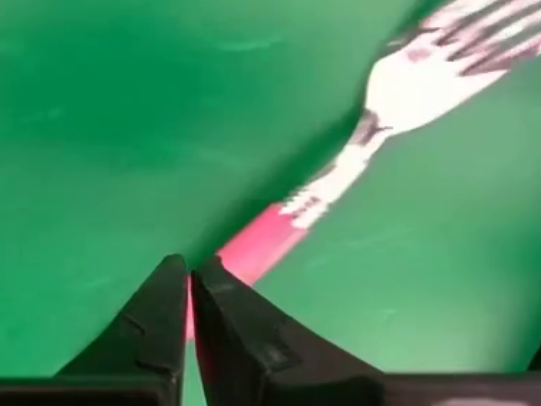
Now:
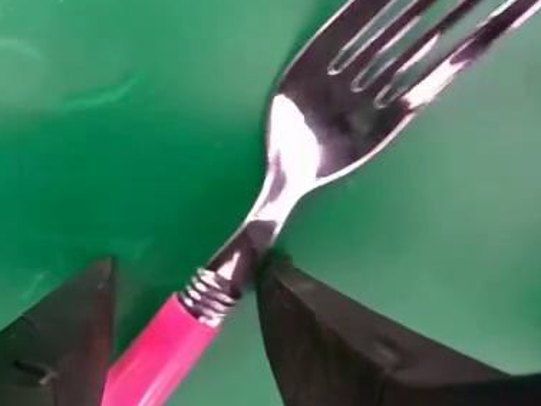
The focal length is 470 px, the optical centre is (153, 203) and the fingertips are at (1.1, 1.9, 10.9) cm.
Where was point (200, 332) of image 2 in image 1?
[292, 232]
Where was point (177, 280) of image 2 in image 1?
[275, 195]
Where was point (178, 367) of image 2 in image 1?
[273, 256]
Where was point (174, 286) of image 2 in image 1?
[272, 199]
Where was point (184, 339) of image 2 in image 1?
[279, 236]
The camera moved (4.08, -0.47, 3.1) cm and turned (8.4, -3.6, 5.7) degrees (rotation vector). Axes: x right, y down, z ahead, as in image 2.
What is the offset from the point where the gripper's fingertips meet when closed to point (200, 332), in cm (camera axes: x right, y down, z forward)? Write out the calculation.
In image 1: (292, 232)
Lens distortion: small
Without the rotation = (292, 232) rotated by (-8.4, 3.6, -5.7) degrees = (333, 287)
Shift in x = 333 - 200 = 133 px
Pixels from centre = 333 - 153 = 180 px
Depth = (focal length × move right - pixels from centre × move ahead) / shift = (470 × 4.08 - 180 × 3.1) / 133 = (1917.6 - 558) / 133 = 1359.6 / 133 = 10.2 cm
Right of the camera = (x - centre x) × depth / focal length = (200 - 153) × 10.2 / 470 = 1.0 cm
Down from the camera = (y - centre y) × depth / focal length = (332 - 203) × 10.2 / 470 = 2.8 cm
From the fingertips = (right, down, depth) - fingertips = (1.0, 2.8, 10.2) - (1.1, 1.9, 10.9) = (-0.1, 0.9, -0.7) cm
Between the fingers? yes
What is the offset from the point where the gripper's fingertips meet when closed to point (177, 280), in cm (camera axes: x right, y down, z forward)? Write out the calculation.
In image 1: (275, 195)
Lens distortion: small
Without the rotation = (275, 195) rotated by (-8.4, 3.6, -5.7) degrees = (310, 251)
Shift in x = 310 - 177 = 133 px
Pixels from centre = 310 - 153 = 157 px
Depth = (focal length × move right - pixels from centre × move ahead) / shift = (470 × 4.08 - 157 × 3.1) / 133 = (1917.6 - 486.7) / 133 = 1430.9 / 133 = 10.8 cm
Right of the camera = (x - centre x) × depth / focal length = (177 - 153) × 10.8 / 470 = 0.6 cm
Down from the camera = (y - centre y) × depth / focal length = (280 - 203) × 10.8 / 470 = 1.8 cm
From the fingertips = (right, down, depth) - fingertips = (0.6, 1.8, 10.8) - (1.1, 1.9, 10.9) = (-0.5, -0.1, -0.1) cm
Between the fingers? yes
